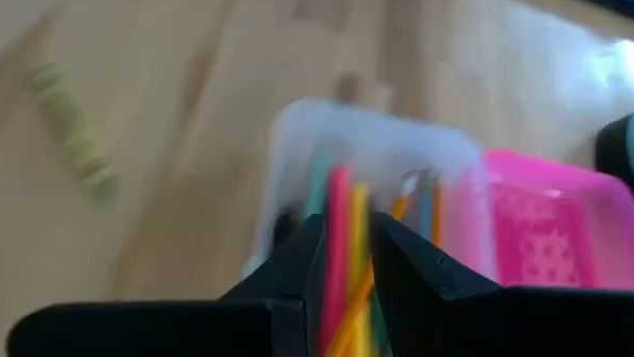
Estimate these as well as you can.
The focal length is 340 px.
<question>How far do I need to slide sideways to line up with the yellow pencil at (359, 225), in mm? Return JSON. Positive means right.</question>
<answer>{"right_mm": 17}</answer>
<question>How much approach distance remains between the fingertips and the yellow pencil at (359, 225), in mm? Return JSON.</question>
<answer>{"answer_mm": 83}</answer>
